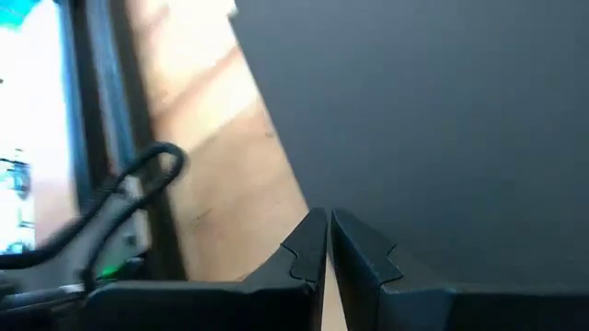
Query: What is the depth value of pixel column 465, row 165?
A) 11.3 centimeters
B) 5.5 centimeters
Result: A)
Query: Pixel column 442, row 104 or pixel column 355, row 80, farther from camera?
A) pixel column 355, row 80
B) pixel column 442, row 104
Result: A)
Query: Give me the range from the camera to pixel column 390, row 186.
A) 23.2 centimeters
B) 12.4 centimeters
C) 43.4 centimeters
Result: B)
Query: Is pixel column 569, row 85 more remote from the camera than pixel column 241, row 176?
A) Yes
B) No
Result: B)
